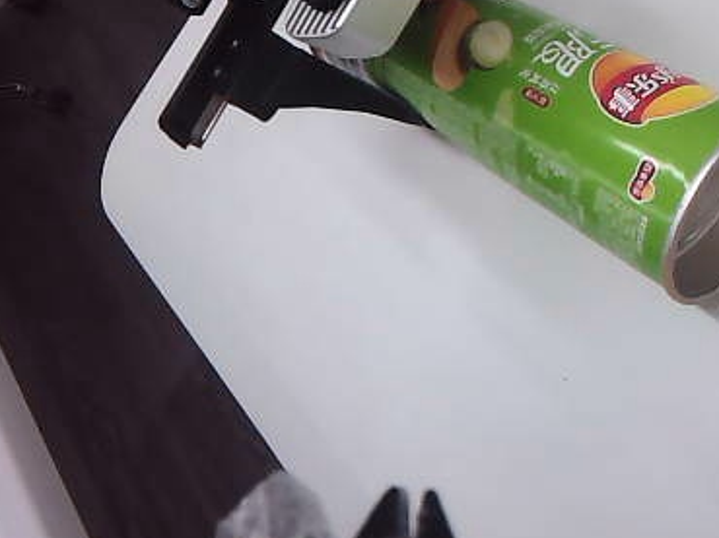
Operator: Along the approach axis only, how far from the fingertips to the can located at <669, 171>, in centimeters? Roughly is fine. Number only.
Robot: 14
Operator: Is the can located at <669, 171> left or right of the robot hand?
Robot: right
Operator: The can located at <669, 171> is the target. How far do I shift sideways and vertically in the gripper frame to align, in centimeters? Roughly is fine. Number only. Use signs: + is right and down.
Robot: [5, 5]
